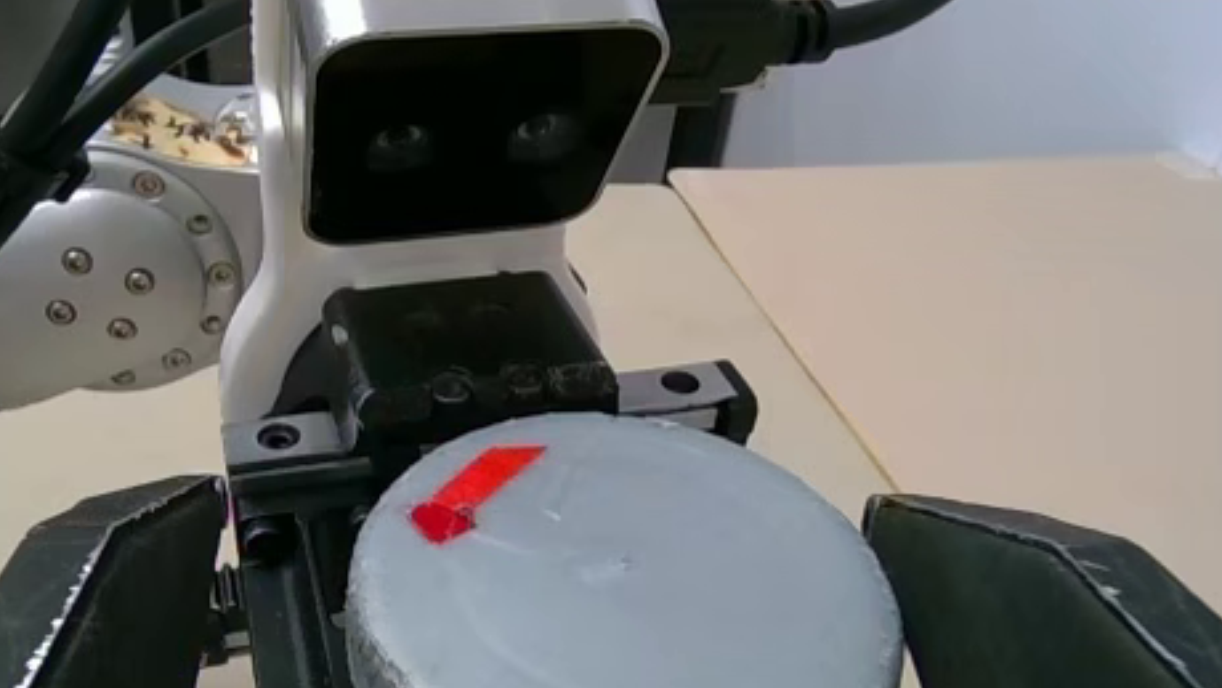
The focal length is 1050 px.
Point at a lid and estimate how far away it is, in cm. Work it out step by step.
Pixel: (620, 593)
Endpoints: (350, 629), (899, 656)
Size in pixels = √((899 - 350)² + (656 - 629)²) = 550 px
Physical size ≈ 4.3 cm
Distance from the camera = focal length · physical size / size in pixels = 1050 · 4.3 / 550 = 8.2 cm
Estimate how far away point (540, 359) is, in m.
0.138
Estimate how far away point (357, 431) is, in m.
0.126
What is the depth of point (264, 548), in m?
0.127
